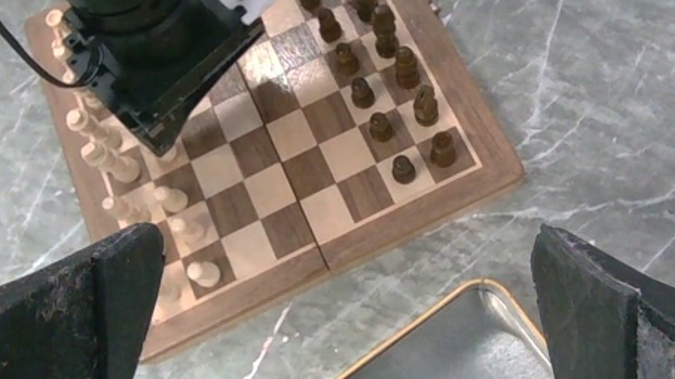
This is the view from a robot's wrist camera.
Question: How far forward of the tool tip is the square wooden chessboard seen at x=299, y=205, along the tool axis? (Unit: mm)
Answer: about 177 mm

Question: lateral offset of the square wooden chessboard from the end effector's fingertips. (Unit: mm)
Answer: left: 43 mm

